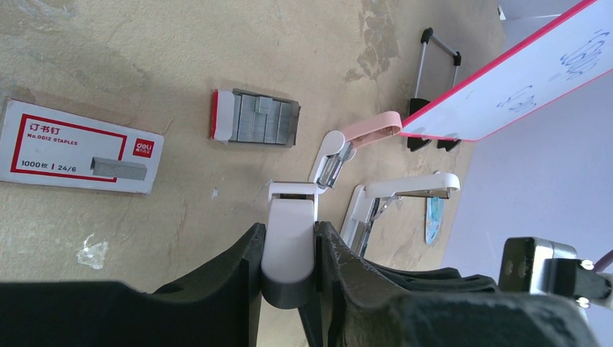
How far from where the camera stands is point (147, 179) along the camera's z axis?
18.2 cm

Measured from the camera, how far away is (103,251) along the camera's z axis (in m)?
0.188

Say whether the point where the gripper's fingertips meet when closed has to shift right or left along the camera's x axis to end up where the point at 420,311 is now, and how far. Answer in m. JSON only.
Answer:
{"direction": "right", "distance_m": 0.019}

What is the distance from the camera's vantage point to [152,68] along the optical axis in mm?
185

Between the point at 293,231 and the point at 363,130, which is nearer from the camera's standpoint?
the point at 293,231

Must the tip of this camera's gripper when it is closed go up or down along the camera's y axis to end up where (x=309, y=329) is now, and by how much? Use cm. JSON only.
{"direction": "down", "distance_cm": 5.8}

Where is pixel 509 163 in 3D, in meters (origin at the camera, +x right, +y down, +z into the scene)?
(0.460, -0.030, 0.716)

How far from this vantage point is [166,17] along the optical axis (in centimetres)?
18.5

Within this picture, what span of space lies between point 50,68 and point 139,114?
0.045 m

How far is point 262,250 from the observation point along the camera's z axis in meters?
0.116

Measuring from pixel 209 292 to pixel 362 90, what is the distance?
0.323m

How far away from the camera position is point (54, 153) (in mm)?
147

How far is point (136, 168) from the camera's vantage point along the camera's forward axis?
6.95 inches

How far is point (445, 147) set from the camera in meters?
0.564

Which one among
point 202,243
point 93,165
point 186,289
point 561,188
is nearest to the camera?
point 186,289

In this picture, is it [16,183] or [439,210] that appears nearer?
[16,183]

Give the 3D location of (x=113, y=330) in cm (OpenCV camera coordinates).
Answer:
(-2.1, 1.7, 3.3)

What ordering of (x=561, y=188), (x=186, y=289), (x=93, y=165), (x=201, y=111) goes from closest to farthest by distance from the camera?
(x=186, y=289), (x=93, y=165), (x=201, y=111), (x=561, y=188)

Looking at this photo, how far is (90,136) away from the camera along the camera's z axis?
0.513 ft

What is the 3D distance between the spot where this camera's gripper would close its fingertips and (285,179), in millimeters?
149

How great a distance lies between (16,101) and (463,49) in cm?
62.0

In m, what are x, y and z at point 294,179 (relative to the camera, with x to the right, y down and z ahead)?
(-0.016, 0.003, 0.302)

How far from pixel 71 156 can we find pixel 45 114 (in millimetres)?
22

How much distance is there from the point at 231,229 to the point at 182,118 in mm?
100

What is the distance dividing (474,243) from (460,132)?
35.2 cm

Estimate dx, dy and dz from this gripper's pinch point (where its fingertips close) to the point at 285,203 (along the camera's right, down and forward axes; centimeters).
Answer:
(-0.5, -1.1, 0.8)

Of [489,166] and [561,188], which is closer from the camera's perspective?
[561,188]
